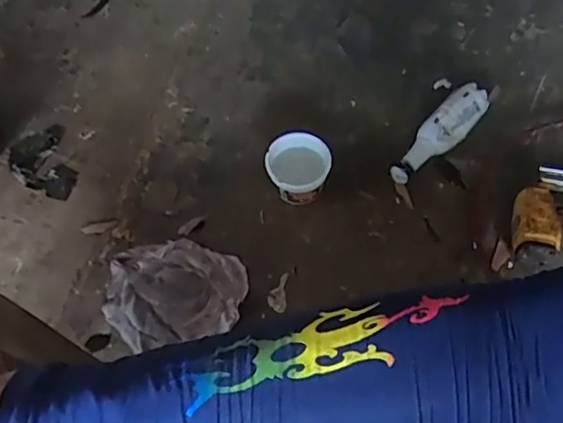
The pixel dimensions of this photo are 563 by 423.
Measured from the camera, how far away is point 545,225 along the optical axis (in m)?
0.788

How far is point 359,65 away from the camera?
102.4 cm

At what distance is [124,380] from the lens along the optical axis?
249 millimetres

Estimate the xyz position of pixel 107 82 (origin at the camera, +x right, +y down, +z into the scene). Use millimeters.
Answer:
(-304, -227, 1029)

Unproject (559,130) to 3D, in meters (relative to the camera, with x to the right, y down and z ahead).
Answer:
(0.439, -0.128, 0.894)

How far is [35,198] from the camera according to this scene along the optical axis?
3.002ft

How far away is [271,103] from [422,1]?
346mm

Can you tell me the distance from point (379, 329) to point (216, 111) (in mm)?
787

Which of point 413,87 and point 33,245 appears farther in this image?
point 413,87

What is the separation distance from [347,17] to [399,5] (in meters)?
0.096

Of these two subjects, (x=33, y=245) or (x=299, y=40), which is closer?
(x=33, y=245)

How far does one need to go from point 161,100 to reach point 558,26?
2.374 feet

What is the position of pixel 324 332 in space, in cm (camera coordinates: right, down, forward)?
(1.9, 5.3, 25.7)

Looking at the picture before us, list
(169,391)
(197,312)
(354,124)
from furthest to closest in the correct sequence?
(354,124)
(197,312)
(169,391)

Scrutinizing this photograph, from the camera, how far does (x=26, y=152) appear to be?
953 mm

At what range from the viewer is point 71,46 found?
1067 mm

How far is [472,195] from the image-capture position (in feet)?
2.885

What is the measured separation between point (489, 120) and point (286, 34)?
0.402 metres

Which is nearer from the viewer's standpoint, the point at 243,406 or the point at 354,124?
the point at 243,406

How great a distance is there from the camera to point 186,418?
240 mm

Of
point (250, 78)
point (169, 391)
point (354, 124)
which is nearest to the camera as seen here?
point (169, 391)

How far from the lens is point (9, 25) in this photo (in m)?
1.095

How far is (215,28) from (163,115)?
0.695 feet
